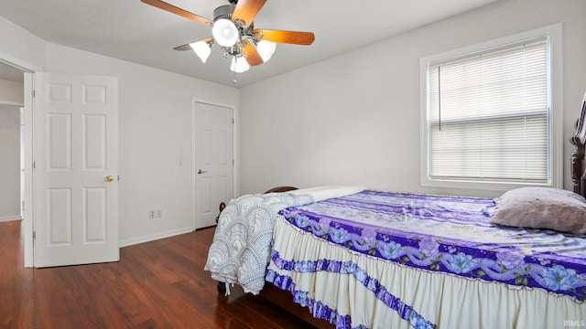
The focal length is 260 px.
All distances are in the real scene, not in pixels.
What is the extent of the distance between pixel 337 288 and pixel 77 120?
3274 mm

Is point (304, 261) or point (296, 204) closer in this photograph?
point (304, 261)

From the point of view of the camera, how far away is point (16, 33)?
8.37ft

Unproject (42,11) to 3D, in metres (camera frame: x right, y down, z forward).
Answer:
(-2.24, -1.37, 2.32)

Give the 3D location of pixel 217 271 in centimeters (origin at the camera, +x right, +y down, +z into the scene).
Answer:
(-58, 82, 199)

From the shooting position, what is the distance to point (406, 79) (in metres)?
2.79

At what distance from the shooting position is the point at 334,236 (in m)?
1.59

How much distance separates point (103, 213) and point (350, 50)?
352cm

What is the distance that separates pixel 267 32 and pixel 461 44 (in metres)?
1.84

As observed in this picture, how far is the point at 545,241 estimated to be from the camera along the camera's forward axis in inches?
46.1

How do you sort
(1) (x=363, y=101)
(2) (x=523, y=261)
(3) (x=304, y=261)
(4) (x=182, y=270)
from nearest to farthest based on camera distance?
(2) (x=523, y=261), (3) (x=304, y=261), (4) (x=182, y=270), (1) (x=363, y=101)

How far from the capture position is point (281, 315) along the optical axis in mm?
1892

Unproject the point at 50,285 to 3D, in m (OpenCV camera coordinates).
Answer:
(-2.20, 1.10, 2.36)

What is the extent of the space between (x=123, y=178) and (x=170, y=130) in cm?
95

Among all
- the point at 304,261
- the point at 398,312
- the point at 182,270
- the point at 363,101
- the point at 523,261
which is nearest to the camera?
the point at 523,261

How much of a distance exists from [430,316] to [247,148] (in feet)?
12.8

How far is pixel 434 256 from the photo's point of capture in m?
1.21

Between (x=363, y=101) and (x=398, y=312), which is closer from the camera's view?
(x=398, y=312)

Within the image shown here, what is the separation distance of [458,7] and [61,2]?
3.42 m

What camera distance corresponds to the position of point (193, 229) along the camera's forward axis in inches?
166

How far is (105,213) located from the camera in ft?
9.89

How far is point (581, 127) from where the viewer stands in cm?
172
